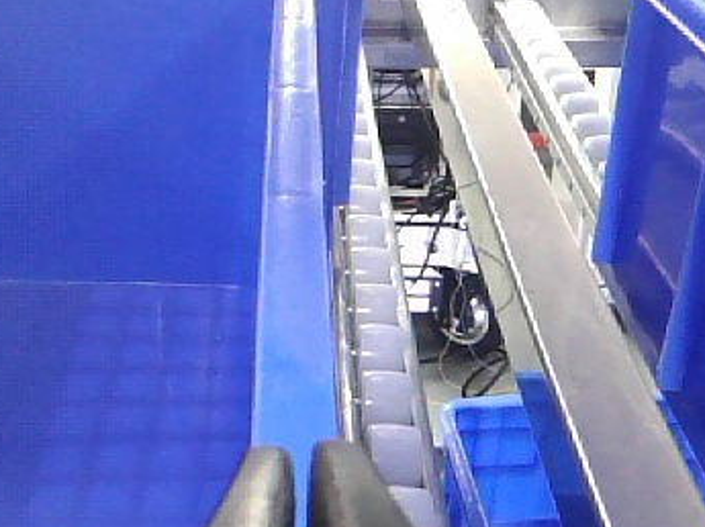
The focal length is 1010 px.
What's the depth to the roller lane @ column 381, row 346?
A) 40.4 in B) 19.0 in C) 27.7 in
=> B
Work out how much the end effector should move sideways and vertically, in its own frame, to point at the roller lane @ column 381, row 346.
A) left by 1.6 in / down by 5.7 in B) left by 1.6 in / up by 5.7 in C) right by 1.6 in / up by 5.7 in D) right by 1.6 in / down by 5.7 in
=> D
